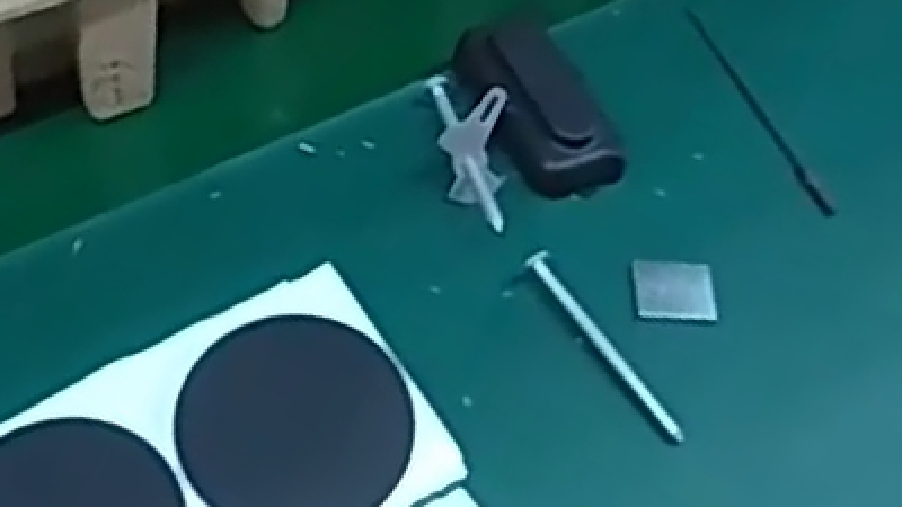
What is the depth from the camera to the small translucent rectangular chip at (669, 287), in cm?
60.1
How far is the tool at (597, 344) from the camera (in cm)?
57.6
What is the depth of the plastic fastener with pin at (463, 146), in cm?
62.9
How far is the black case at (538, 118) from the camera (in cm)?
66.0
